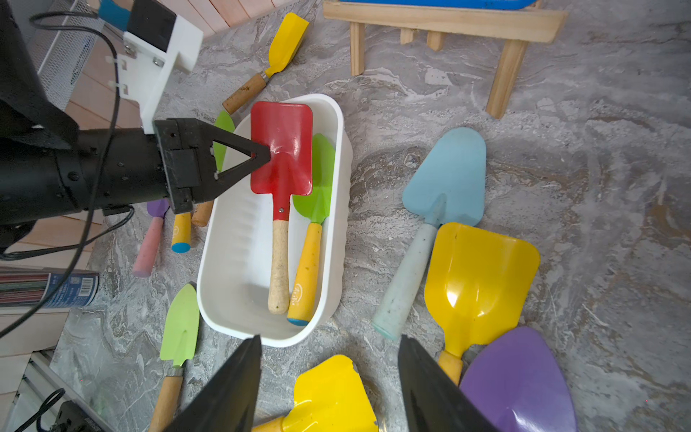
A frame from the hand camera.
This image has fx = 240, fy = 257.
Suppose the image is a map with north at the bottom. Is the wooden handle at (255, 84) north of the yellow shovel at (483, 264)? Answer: no
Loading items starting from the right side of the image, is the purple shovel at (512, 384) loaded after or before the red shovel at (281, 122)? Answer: before
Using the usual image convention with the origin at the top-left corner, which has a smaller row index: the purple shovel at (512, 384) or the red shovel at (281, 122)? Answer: the red shovel
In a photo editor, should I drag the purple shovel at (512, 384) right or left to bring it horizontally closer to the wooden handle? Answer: left
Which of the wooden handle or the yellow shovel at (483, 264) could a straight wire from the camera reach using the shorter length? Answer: the yellow shovel
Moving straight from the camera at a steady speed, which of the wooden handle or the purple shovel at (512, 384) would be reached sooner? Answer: the purple shovel
